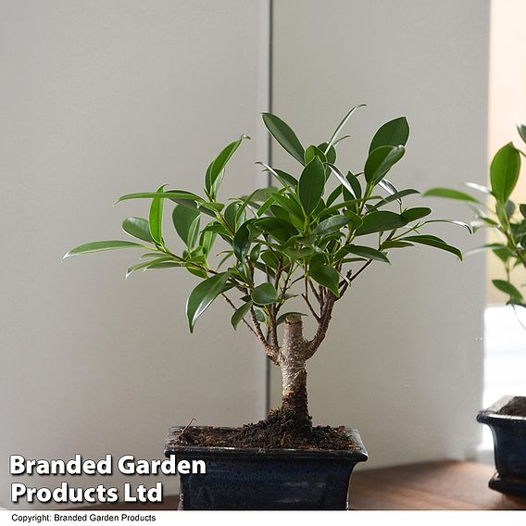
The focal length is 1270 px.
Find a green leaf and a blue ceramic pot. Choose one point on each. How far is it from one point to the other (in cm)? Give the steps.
Green leaf: pixel (164, 195), depth: about 94.9 cm
Blue ceramic pot: pixel (267, 477), depth: about 95.0 cm
Gap in the image plane: about 22.3 cm
Depth gap = 95.0 - 94.9 = 0.1 cm
Distance = sqrt(gap in the image plane^2 + depth gap^2) = sqrt(22.3^2 + 0.1^2) = 22.3 cm
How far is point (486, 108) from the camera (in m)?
1.048
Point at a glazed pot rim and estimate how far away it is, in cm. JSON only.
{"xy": [266, 452], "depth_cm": 94.7}
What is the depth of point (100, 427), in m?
1.157
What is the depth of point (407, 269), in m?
1.113
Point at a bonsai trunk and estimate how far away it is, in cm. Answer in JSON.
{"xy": [294, 374], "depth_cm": 99.5}
